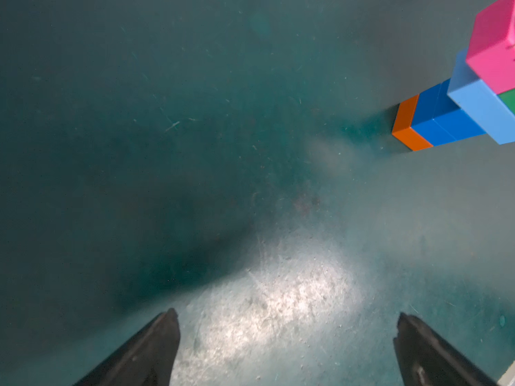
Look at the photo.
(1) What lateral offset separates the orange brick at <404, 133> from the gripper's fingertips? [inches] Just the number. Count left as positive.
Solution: -3.8
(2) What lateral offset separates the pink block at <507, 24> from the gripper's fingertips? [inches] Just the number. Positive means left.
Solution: -4.0
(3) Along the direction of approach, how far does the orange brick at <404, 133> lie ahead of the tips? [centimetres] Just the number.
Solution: 13.3
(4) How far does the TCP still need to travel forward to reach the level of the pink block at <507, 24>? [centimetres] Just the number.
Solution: 6.7
